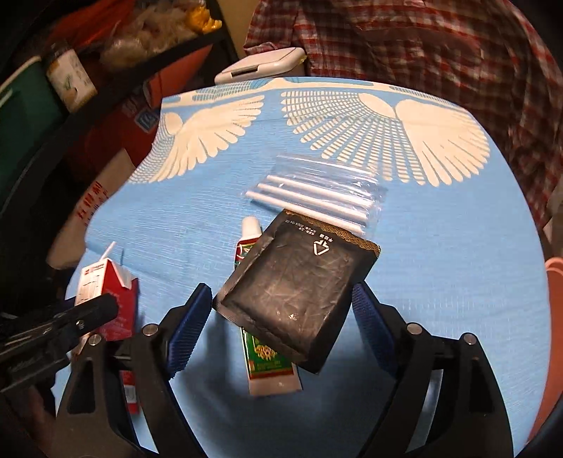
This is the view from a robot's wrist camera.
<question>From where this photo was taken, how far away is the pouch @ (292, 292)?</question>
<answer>Roughly 11.6 cm.</answer>
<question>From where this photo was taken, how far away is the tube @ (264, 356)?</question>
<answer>Roughly 10.6 cm.</answer>
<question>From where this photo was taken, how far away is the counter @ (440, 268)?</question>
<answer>Roughly 10.8 cm.</answer>
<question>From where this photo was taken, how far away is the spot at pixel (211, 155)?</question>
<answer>Roughly 22.2 cm.</answer>
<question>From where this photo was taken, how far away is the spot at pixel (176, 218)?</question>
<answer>Roughly 17.8 cm.</answer>
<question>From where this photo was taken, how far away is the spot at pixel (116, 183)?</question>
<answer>Roughly 32.2 cm.</answer>
